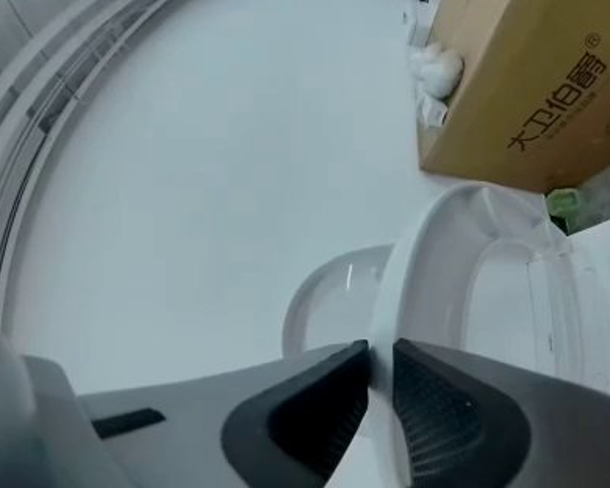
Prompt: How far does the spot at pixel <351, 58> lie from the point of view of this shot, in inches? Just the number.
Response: 36.3

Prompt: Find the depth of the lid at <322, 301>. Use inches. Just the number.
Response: 19.1

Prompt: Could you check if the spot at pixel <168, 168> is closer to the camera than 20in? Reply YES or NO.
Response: NO

